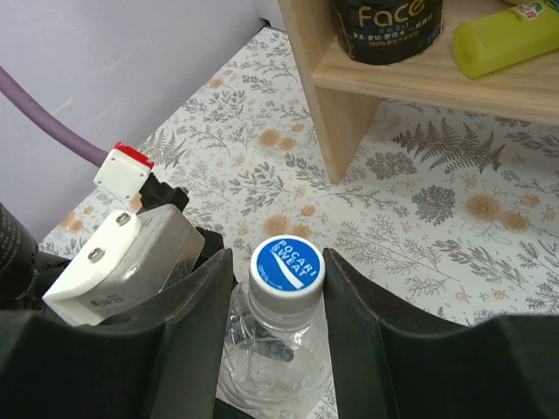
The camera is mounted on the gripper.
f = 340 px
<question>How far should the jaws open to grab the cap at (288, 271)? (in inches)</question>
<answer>1.1</answer>
